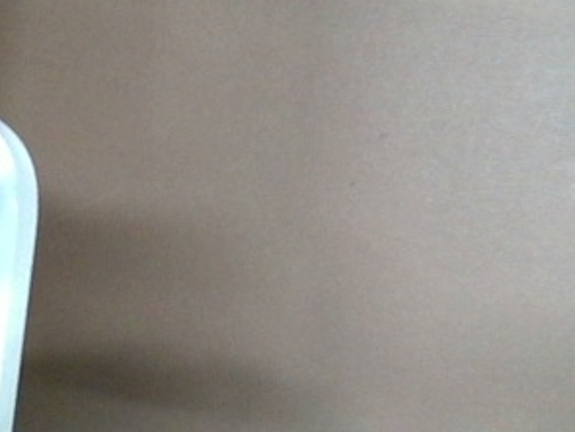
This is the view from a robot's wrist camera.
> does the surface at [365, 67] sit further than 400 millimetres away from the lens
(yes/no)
No
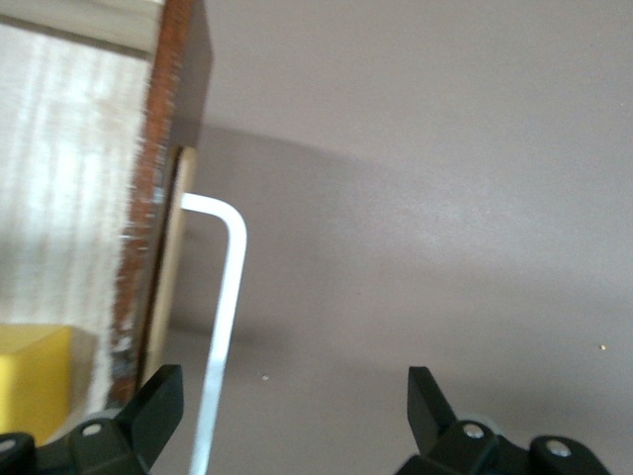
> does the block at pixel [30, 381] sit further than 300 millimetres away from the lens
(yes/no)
No
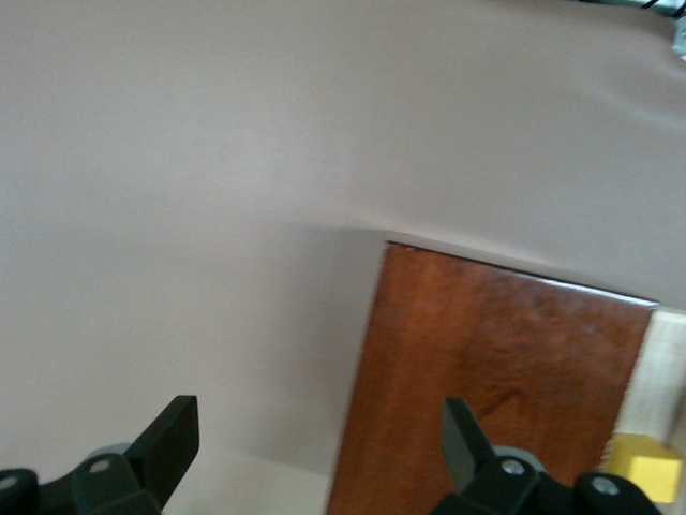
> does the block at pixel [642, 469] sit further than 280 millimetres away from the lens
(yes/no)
Yes
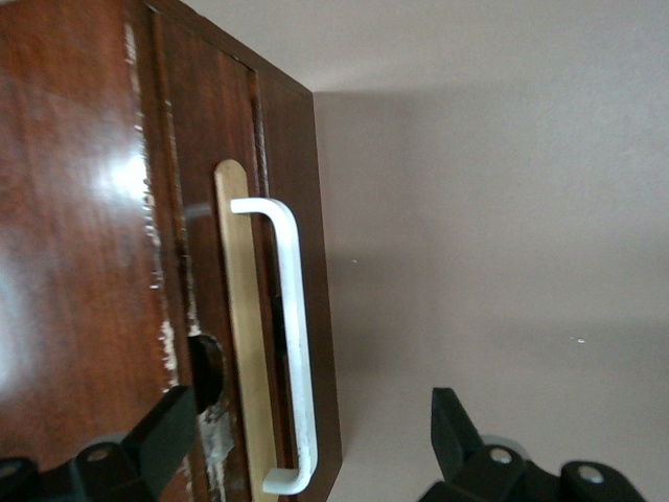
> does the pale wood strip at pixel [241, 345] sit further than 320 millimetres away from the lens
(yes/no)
No
